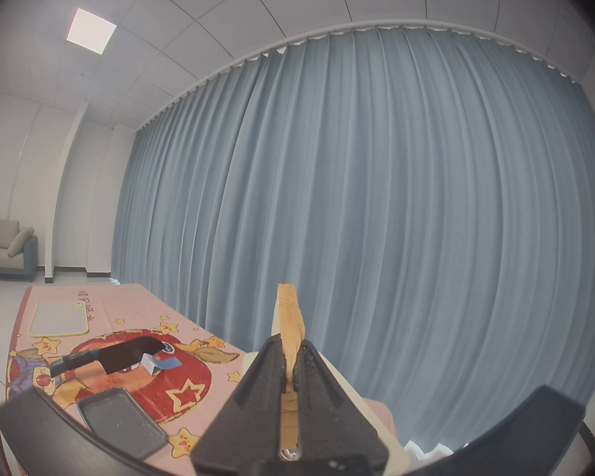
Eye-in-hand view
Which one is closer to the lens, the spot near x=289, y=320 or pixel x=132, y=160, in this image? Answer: the spot near x=289, y=320
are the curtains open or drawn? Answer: drawn shut
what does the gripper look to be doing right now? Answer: holding a thin tan-orange item
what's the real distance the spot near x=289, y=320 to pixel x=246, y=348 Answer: 123.6 centimetres
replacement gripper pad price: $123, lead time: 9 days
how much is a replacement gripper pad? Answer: A replacement gripper pad costs $123.
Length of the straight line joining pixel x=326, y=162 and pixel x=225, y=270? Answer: 92.0 centimetres
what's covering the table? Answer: a pink cartoon-print cover
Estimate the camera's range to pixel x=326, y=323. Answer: 84.8 centimetres
